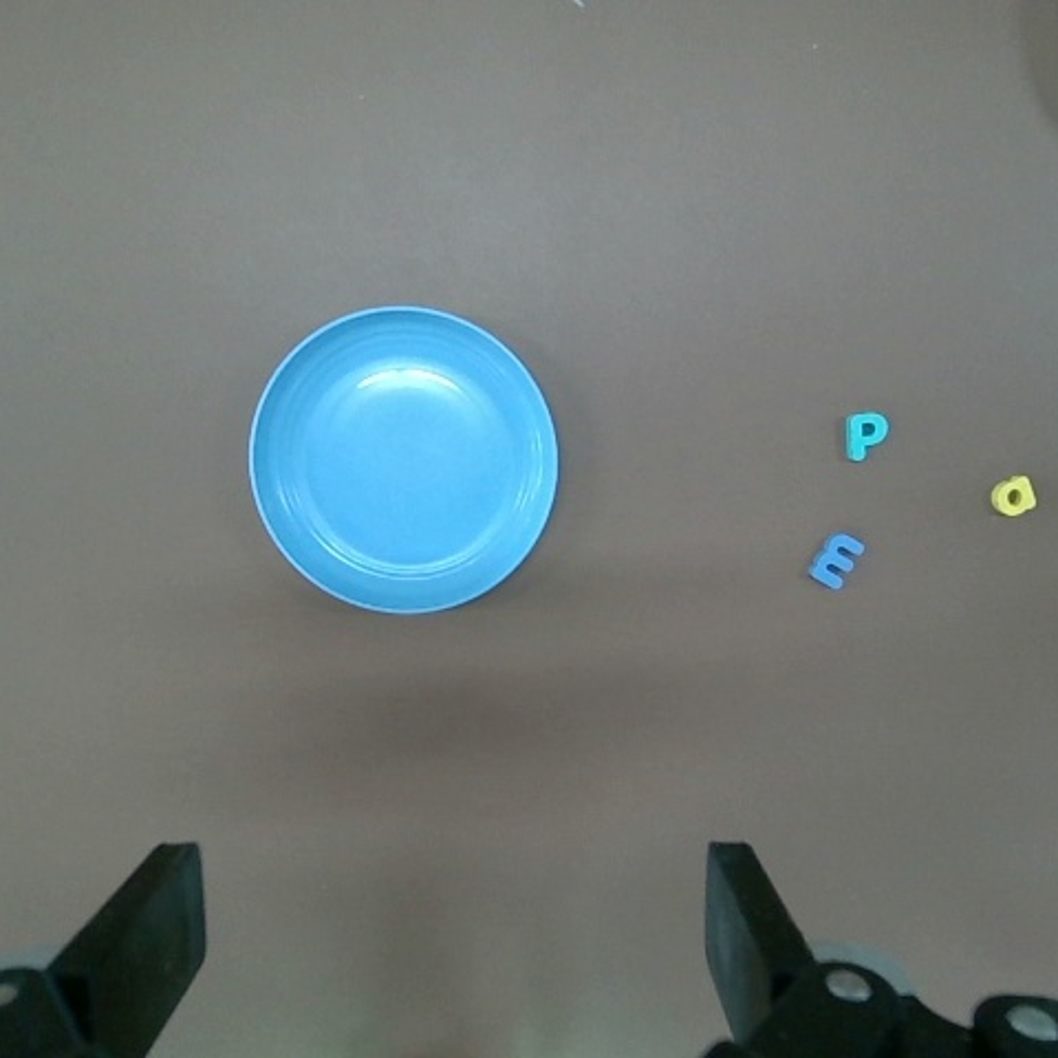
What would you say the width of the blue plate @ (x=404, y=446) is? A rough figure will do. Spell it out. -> twenty centimetres
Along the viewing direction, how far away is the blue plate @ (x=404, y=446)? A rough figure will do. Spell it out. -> fifty-seven centimetres
